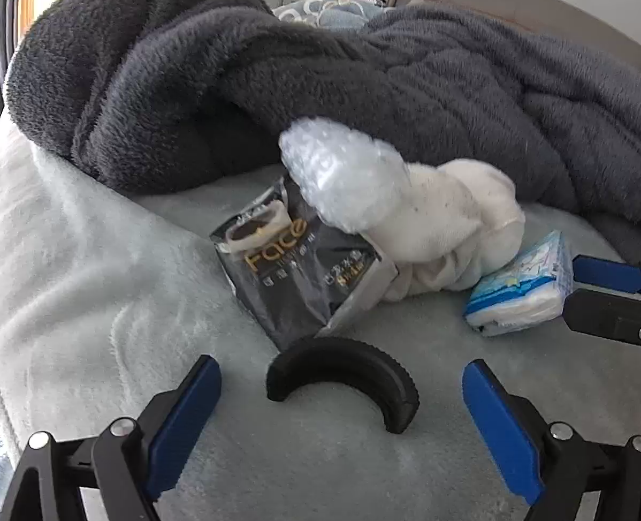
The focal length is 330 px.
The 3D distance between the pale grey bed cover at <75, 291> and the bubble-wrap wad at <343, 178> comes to 5.4 in.
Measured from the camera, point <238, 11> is 5.8 in away.
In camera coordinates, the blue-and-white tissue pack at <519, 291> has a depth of 5.0 in.
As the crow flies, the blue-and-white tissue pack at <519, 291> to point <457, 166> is 3.0 in.
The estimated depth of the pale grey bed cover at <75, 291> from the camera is 5.1 in.
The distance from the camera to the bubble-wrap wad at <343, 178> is 4.2 in.
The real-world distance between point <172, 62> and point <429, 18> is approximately 15.4 in.
